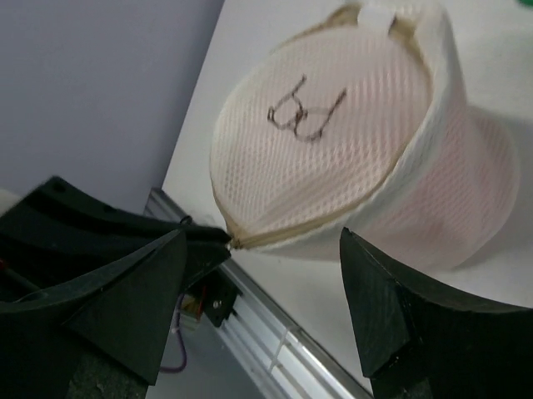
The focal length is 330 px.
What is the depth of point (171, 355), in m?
0.557
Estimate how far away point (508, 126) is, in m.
0.259
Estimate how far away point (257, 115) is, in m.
0.229
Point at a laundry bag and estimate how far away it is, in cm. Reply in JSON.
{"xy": [352, 130], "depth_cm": 17.5}
